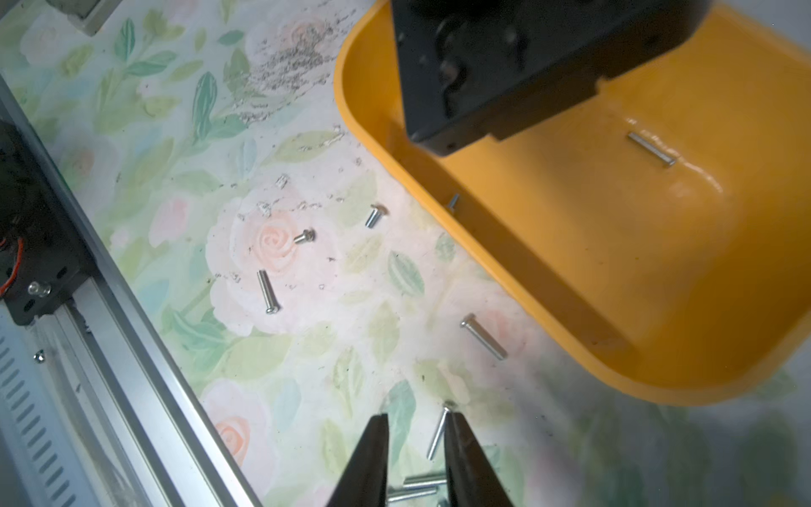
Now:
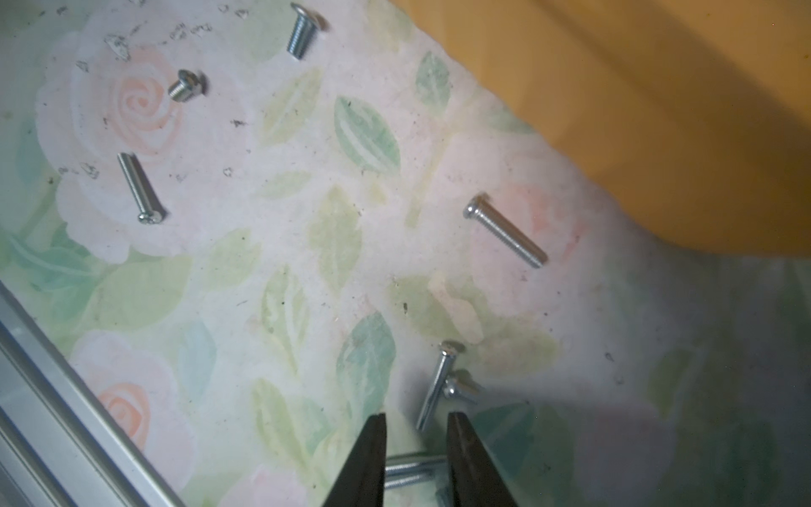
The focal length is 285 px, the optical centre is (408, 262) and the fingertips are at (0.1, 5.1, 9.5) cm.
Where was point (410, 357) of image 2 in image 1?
[424, 410]
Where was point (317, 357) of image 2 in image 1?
[366, 406]
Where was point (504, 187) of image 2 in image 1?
[483, 310]
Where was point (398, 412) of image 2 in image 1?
[415, 447]
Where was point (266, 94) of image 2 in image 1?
[349, 245]
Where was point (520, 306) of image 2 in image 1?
[491, 382]
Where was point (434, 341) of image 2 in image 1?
[439, 400]
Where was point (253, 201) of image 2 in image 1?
[335, 305]
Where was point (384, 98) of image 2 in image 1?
[417, 254]
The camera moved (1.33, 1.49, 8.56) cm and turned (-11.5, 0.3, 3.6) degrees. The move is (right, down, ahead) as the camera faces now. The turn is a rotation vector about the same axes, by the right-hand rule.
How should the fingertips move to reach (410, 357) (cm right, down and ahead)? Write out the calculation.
Match in image 1: (424, 410)
Lens distortion: small
With the camera's turn undone = (424, 410) rotated by (11.5, -0.3, -3.6) degrees = (428, 342)
Parallax in x = 428 − 410 = 18 px
Pixels from centre = 428 − 408 = 20 px
Depth = (focal length × move right − pixels from centre × move ahead) / parallax = (285 × 1.33 − 20 × 8.56) / 18 = (379.05 − 171.2) / 18 = 207.85 / 18 = 11.5 cm
Right of the camera ≈ 0.1 cm
Down from the camera ≈ 3.6 cm
Offset = (right, down, depth) − fingertips = (0.1, 3.6, 11.5) − (0.1, 5.1, 9.5) = (0.0, -1.5, 2.0) cm
Between the fingers? no
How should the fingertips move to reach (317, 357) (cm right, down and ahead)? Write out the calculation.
Match in image 1: (366, 406)
Lens distortion: small
With the camera's turn undone = (366, 406) rotated by (11.5, -0.3, -3.6) degrees = (374, 342)
Parallax in x = 374 − 317 = 57 px
Pixels from centre = 374 − 408 = -34 px
Depth = (focal length × move right − pixels from centre × move ahead) / parallax = (285 × 1.33 − (-34) × 8.56) / 57 = (379.05 − (-291.04)) / 57 = 670.09 / 57 = 11.8 cm
Right of the camera ≈ -3.8 cm
Down from the camera ≈ 3.7 cm
Offset = (right, down, depth) − fingertips = (-3.8, 3.7, 11.8) − (0.1, 5.1, 9.5) = (-3.9, -1.4, 2.3) cm
Between the fingers? no
